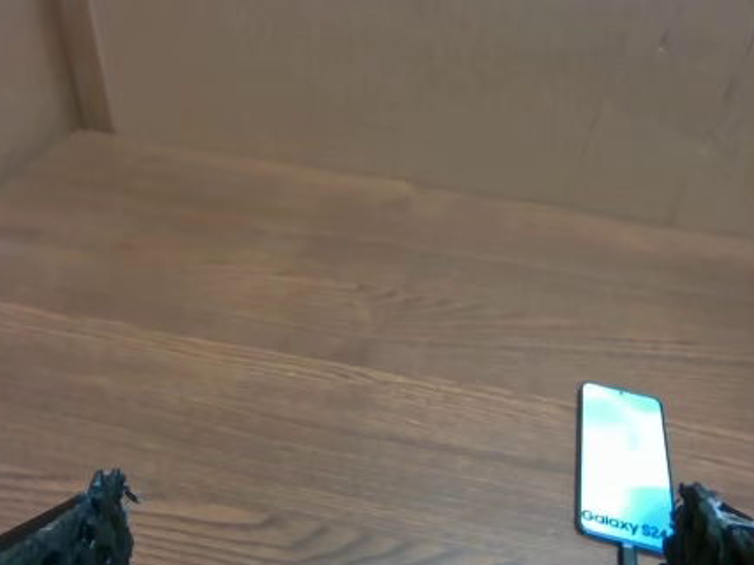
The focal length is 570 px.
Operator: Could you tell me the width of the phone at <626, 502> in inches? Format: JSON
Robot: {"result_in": 3.2}
